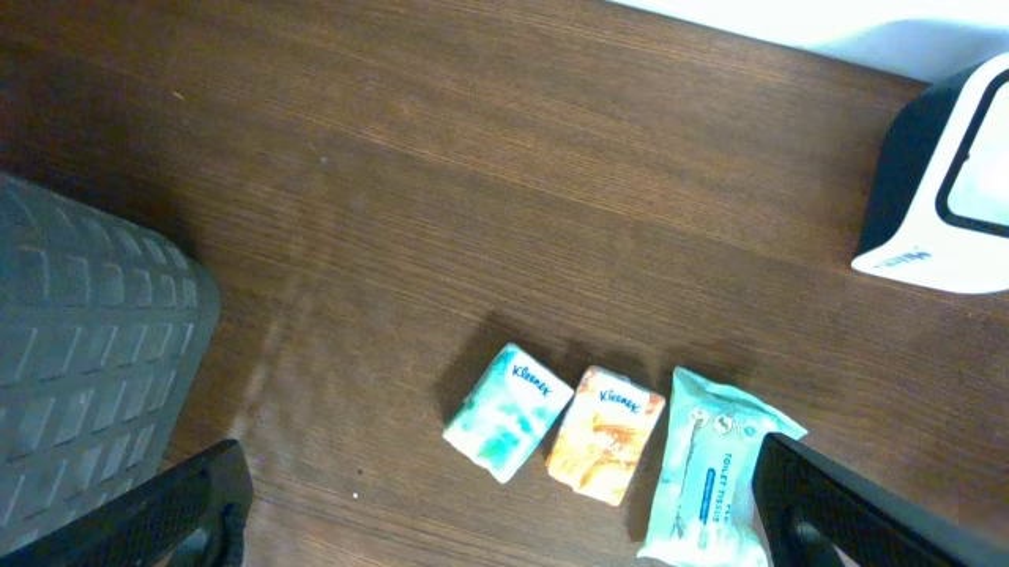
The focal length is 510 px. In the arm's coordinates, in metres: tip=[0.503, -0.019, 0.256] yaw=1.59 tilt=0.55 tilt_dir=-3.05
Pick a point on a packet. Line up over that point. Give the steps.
Packet: pixel (516, 400)
Where the gripper would land: (521, 372)
Offset right in the picture ≈ -0.003 m
Offset up in the picture ≈ -0.018 m
Picture right, in the arm's axes = (cos(yaw), sin(yaw)) = (cos(1.59), sin(1.59)) = (-0.019, 1.000)
Picture up, in the arm's axes = (-sin(yaw), cos(yaw)) = (-1.000, -0.019)
Move = offset right × picture right + offset up × picture up = -0.003 × (-0.019, 1.000) + (-0.018) × (-1.000, -0.019) = (0.018, -0.003) m
Target = tip + move = (0.503, -0.019) + (0.018, -0.003) = (0.521, -0.022) m
Length of the move = √(0.018² + (-0.003)²) = 0.018 m
Already lined up (within 0.02 m)? 0.018 < 0.02, so yes
